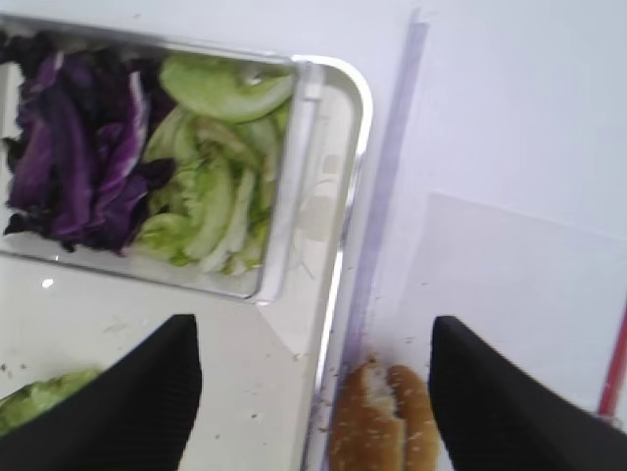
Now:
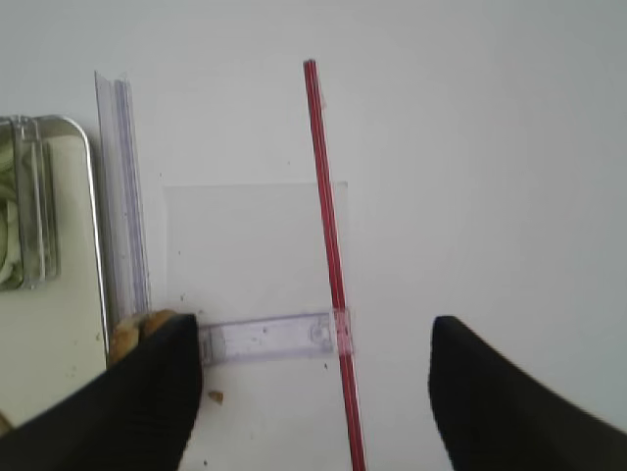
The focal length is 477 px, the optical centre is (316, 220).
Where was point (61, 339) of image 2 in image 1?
[251, 340]
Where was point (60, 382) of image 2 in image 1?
[238, 388]
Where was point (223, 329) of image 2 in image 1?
hidden
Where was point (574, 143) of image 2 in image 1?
out of view
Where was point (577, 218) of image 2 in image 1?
out of view
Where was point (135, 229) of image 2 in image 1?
[377, 237]
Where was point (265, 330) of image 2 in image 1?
hidden
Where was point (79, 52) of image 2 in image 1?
out of view
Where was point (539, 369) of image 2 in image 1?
out of view
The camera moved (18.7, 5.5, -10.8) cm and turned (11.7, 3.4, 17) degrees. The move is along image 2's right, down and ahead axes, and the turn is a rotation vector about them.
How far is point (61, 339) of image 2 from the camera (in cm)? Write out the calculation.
In image 1: (251, 340)
Lens distortion: small
Without the rotation = (251, 340) rotated by (-11.7, -3.4, -17) degrees = (273, 471)
Parallax in x = 273 − 61 = 212 px
Pixels from centre = 273 − 316 = -43 px
Depth = (focal length × move right − pixels from centre × move ahead) / parallax = (477 × 18.7 − (-43) × (-10.8)) / 212 = (8919.9 − 464.4) / 212 = 8455.5 / 212 = 39.9 cm
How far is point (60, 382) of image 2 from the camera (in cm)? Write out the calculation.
In image 1: (238, 388)
Lens distortion: small
Without the rotation = (238, 388) rotated by (-11.7, -3.4, -17) degrees = (273, 531)
Parallax in x = 273 − 60 = 213 px
Pixels from centre = 273 − 316 = -43 px
Depth = (focal length × move right − pixels from centre × move ahead) / parallax = (477 × 18.7 − (-43) × (-10.8)) / 213 = (8919.9 − 464.4) / 213 = 8455.5 / 213 = 39.7 cm
